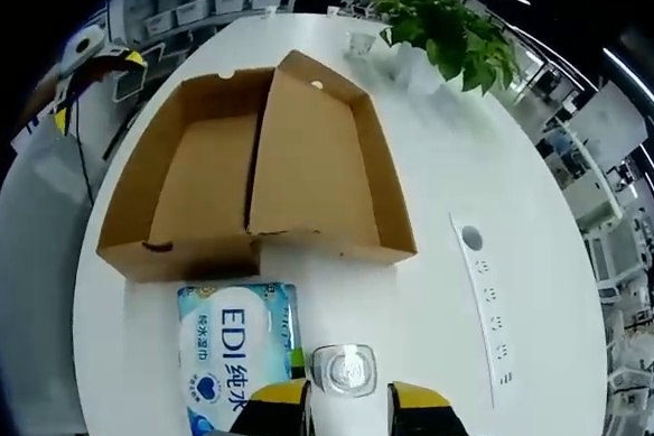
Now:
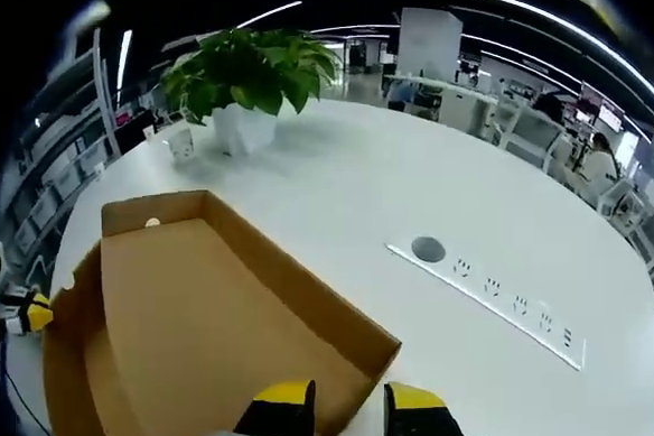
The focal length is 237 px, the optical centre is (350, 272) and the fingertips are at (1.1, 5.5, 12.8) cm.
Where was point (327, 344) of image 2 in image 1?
[375, 225]
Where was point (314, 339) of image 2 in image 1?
[372, 219]
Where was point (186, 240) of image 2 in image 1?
[333, 113]
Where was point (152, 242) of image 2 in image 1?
[311, 98]
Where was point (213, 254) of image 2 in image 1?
[348, 133]
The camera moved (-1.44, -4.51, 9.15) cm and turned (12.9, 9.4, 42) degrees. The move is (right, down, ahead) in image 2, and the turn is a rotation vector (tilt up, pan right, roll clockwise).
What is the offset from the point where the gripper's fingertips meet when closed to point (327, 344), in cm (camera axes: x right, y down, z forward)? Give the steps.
In image 1: (375, 225)
Lens distortion: small
Corrected for the turn = (375, 225) rotated by (-12.9, -9.4, -42) degrees = (320, 283)
Shift in y = 283 - 344 = -61 px
Pixels from centre = 283 - 272 = 11 px
Depth = (focal length * move down - pixels from centre * move ahead) / shift = (237 * (-4.51) - 11 * 9.15) / (-61) = (-1068.87 - 100.65) / (-61) = -1169.52 / (-61) = 19.2 cm
Right of the camera ≈ -1.9 cm
Down from the camera ≈ 6.0 cm
Offset = (right, down, depth) - fingertips = (-1.9, 6.0, 19.2) - (1.1, 5.5, 12.8) = (-3.0, 0.5, 6.4) cm
Between the fingers? no
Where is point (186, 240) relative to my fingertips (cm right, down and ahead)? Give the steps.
In image 1: (333, 113)
Lens distortion: too large to triangulate
Depth ≈ 22.5 cm
Right of the camera ≈ -18.9 cm
Down from the camera ≈ -3.8 cm
Offset = (right, down, depth) - fingertips = (-18.9, -3.8, 22.5) - (1.1, 5.5, 12.8) = (-20.0, -9.3, 9.7) cm
Between the fingers? no
